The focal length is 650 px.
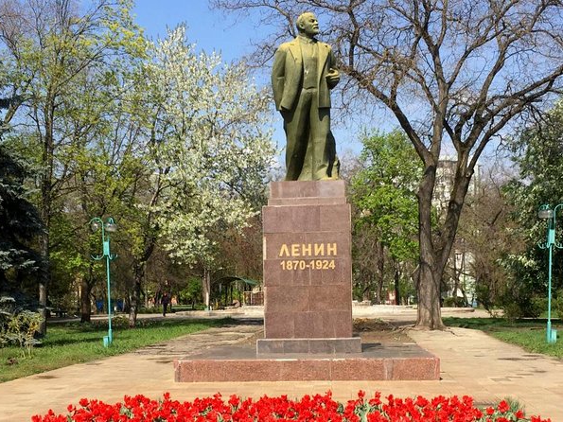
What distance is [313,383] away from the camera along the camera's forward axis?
867 cm

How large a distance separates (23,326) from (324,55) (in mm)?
11389

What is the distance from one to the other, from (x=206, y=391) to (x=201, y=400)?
8.64 feet

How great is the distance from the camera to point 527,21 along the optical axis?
758 inches

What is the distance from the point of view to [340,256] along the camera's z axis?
32.2 feet

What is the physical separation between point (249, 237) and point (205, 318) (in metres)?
10.5

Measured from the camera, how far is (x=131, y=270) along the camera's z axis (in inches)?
1512

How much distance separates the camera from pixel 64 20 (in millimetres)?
23762

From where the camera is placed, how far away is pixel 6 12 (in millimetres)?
23978

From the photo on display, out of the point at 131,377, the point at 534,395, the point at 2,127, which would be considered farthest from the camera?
the point at 2,127

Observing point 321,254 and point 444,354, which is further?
point 444,354

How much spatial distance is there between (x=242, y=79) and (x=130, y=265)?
14945mm

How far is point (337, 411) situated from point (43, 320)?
1309cm

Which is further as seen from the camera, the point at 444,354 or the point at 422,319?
the point at 422,319

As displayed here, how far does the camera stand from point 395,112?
2058 centimetres

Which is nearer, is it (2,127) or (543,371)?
(543,371)

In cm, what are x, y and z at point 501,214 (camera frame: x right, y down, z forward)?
(1410, 21, 4160)

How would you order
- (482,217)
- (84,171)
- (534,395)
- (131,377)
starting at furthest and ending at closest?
(482,217)
(84,171)
(131,377)
(534,395)

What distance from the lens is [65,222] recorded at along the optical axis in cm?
2575

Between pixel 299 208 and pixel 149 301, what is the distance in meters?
58.2

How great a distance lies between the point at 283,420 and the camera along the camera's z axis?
4922 millimetres

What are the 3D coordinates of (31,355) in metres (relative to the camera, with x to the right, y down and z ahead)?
(-5.74, 3.32, 15.03)

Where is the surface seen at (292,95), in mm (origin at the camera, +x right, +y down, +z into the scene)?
(184, -1877, 10530)
